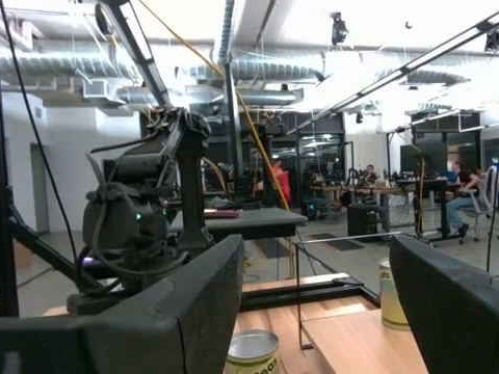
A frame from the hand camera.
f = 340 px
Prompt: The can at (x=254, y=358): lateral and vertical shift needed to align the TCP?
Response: 5.0 cm to the left, 24.8 cm down

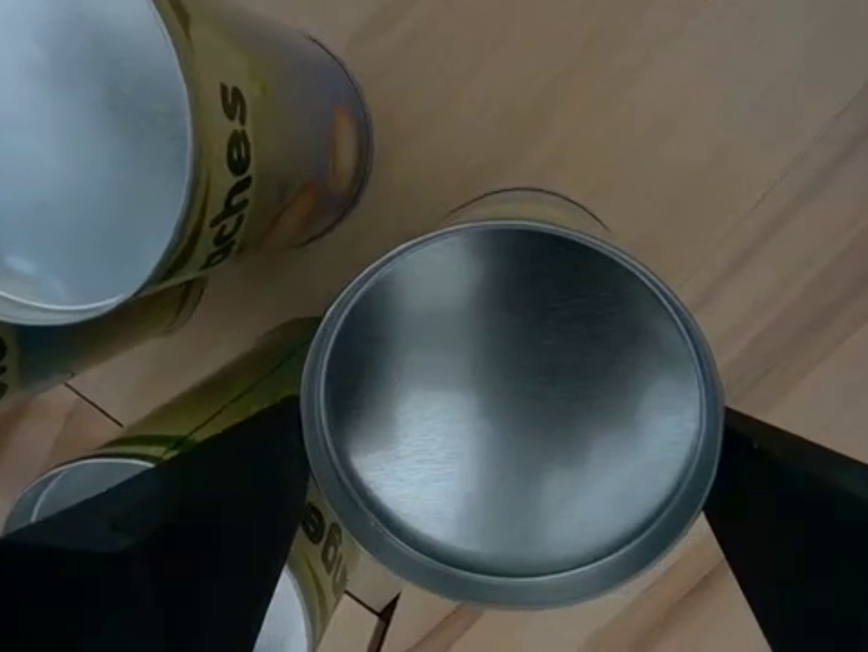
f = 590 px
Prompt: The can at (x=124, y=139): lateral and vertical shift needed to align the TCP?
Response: 6.1 cm to the left, 5.2 cm up

